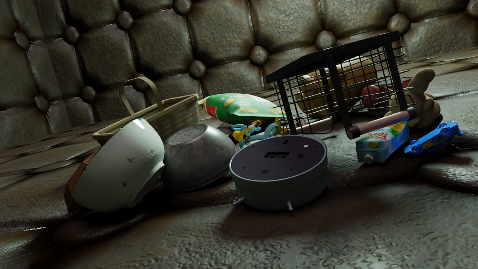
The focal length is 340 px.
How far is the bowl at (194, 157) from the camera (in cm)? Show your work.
Opposite edges: (164, 150), (237, 150)
Actual size parallel to the image plane: about 12.5 cm
Size in pixels = 237 - 164 = 73 px
Distance from the camera = focal length * actual size / size in pixels = 340 * 12.5 / 73 = 58.2 cm
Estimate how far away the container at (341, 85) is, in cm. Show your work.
Opposite edges: (266, 76), (397, 40)
Actual size parallel to the image plane: about 23.3 cm
Size in pixels = sqrt((397 - 266)^2 + (76 - 40)^2) = 136 px
Distance from the camera = focal length * actual size / size in pixels = 340 * 23.3 / 136 = 58.2 cm
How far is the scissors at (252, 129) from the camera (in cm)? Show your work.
Opposite edges: (231, 127), (260, 130)
Actual size parallel to the image plane: about 6.3 cm
Size in pixels = sqrt((260 - 231)^2 + (130 - 127)^2) = 29 px
Distance from the camera = focal length * actual size / size in pixels = 340 * 6.3 / 29 = 73.9 cm
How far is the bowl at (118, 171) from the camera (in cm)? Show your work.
Opposite edges: (153, 128), (78, 204)
Actual size parallel to the image plane: about 16.0 cm
Size in pixels = sqrt((153 - 78)^2 + (204 - 128)^2) = 107 px
Distance from the camera = focal length * actual size / size in pixels = 340 * 16.0 / 107 = 50.8 cm
